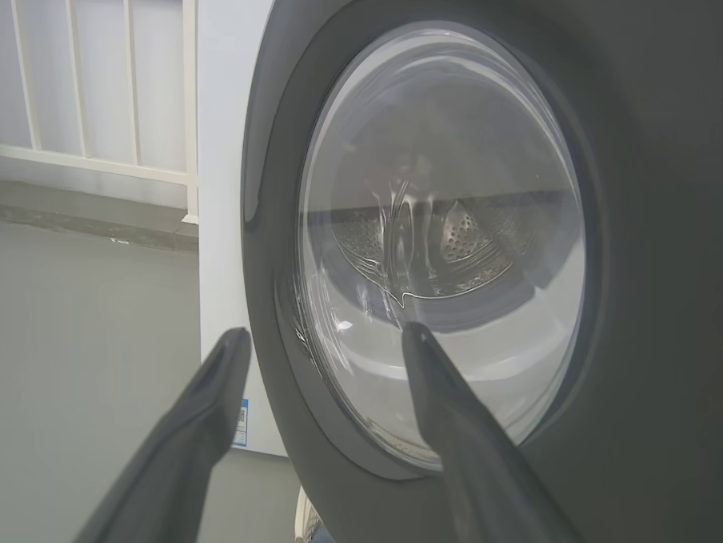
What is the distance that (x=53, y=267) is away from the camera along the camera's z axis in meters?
1.012

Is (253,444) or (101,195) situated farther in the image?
(101,195)

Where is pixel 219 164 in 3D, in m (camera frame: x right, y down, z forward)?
(-0.157, -0.118, 0.424)

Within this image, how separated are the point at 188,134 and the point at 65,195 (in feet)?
1.785

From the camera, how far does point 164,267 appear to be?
1093mm

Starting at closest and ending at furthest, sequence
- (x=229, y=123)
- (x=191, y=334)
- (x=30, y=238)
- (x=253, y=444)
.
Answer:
(x=229, y=123)
(x=253, y=444)
(x=191, y=334)
(x=30, y=238)

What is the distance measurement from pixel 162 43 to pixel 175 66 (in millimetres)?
66

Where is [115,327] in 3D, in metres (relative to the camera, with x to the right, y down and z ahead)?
(-0.546, 0.127, 0.839)

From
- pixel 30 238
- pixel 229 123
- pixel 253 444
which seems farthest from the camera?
pixel 30 238

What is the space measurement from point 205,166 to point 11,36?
1158 mm

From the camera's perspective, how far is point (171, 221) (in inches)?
49.39

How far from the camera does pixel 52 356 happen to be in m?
0.726

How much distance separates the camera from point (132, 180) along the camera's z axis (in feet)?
4.177

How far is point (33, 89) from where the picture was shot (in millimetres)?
1081

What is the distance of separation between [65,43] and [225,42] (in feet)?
3.444

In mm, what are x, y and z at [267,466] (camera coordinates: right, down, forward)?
(-148, 306, 612)

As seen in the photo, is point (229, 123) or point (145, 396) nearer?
point (229, 123)

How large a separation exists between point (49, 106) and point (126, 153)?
0.258 metres

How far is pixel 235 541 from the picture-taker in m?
0.504

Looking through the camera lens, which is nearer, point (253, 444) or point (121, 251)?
point (253, 444)

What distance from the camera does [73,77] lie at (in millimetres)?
1070

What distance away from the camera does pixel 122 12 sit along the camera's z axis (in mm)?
1000

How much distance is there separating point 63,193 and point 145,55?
594mm
